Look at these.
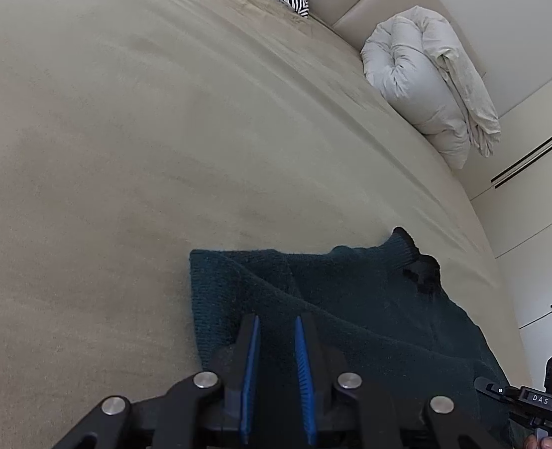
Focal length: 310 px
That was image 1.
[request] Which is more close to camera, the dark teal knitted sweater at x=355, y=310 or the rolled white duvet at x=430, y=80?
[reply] the dark teal knitted sweater
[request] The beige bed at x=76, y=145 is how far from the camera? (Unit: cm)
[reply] about 11.6 cm
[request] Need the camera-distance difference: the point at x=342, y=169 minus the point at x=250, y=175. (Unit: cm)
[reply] about 11.7 cm
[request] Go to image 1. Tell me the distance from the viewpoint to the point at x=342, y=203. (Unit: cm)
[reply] about 26.7 cm
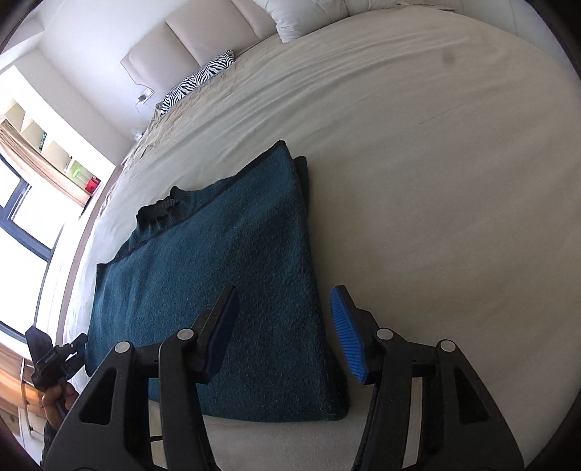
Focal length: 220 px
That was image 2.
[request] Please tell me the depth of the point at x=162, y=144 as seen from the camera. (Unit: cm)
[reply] about 60.8 cm
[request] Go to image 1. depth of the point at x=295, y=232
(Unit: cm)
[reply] about 19.5 cm
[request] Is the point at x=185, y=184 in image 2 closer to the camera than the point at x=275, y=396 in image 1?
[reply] no
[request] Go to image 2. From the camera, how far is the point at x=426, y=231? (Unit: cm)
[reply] about 12.5 cm
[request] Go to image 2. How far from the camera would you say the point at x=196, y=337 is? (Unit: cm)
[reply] about 7.6 cm
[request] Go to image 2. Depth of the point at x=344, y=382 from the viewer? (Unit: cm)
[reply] about 10.9 cm
